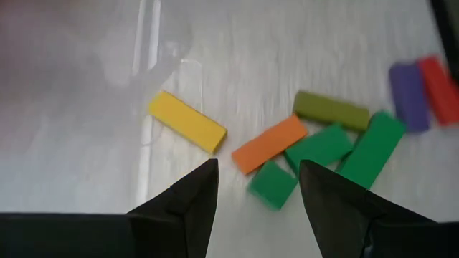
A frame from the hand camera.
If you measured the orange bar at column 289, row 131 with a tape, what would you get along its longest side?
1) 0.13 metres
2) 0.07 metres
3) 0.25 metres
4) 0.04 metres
2

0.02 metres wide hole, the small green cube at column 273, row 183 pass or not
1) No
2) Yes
1

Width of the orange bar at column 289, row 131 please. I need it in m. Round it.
0.02 metres.

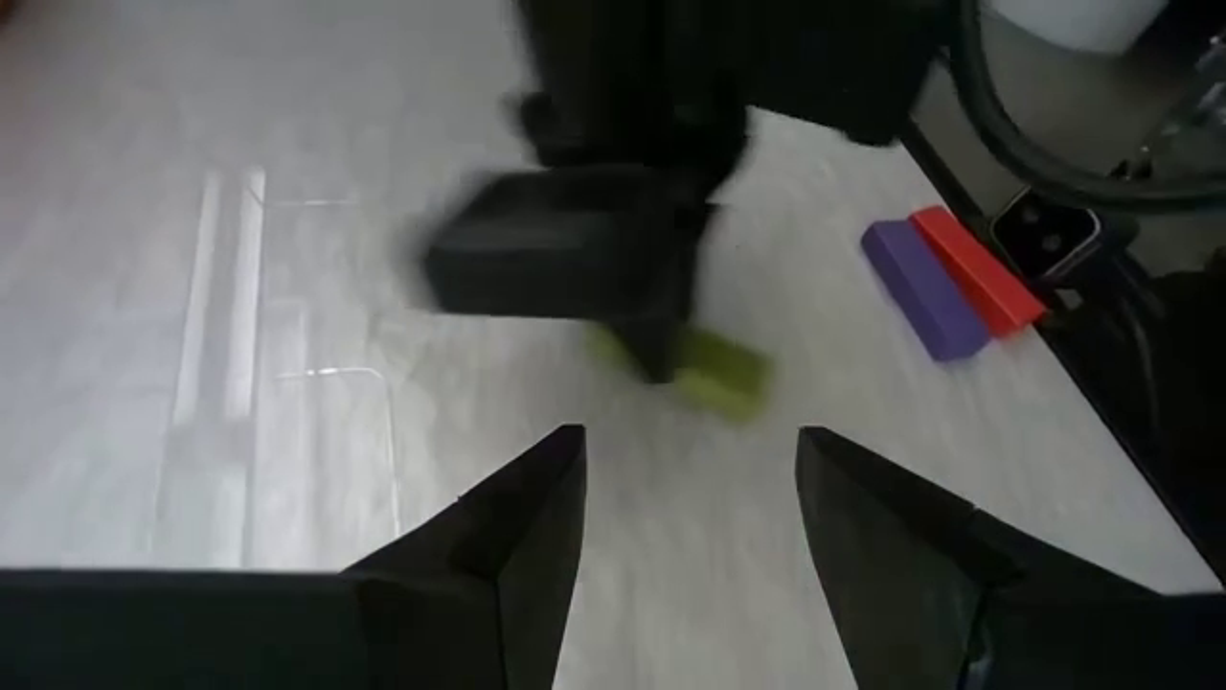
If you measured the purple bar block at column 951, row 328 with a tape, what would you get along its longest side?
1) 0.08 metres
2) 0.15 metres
1

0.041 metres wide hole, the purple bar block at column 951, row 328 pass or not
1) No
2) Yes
2

